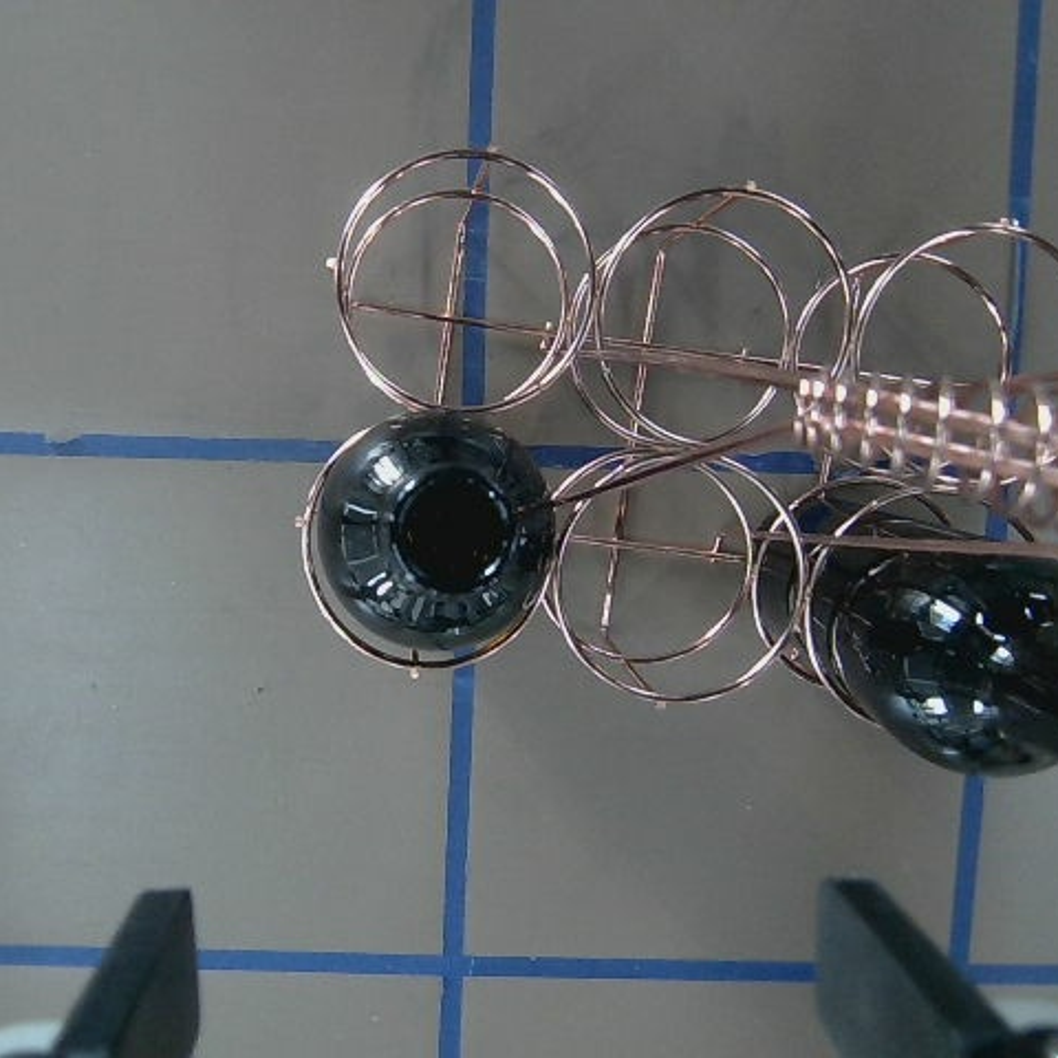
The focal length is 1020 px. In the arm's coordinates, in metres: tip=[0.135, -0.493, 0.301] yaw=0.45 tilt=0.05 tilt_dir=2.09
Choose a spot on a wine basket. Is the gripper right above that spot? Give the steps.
Wine basket: pixel (918, 419)
Going straight down, the gripper lands at: (455, 630)
Gap right in the image ~ 0.055 m
Gap up in the image ~ 0.073 m
Image right, in the arm's axes = (cos(yaw), sin(yaw)) = (cos(0.45), sin(0.45)) = (0.900, 0.435)
Image up, in the arm's axes = (-sin(yaw), cos(yaw)) = (-0.435, 0.900)
Move = gap right * image right + gap up * image up = 0.055 * (0.900, 0.435) + 0.073 * (-0.435, 0.900) = (0.018, 0.090) m
Target = tip + move = (0.135, -0.493) + (0.018, 0.090) = (0.153, -0.403) m
Length of the move = sqrt(0.018**2 + 0.090**2) = 0.092 m
Lined up (within 0.02 m)? 0.092 >= 0.02, so no
